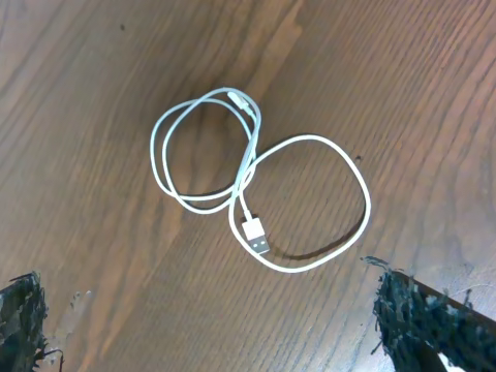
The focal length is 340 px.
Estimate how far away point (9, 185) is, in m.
0.350
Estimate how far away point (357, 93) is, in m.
0.243
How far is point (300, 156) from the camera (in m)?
0.252
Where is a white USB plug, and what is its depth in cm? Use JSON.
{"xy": [253, 230], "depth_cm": 25.8}
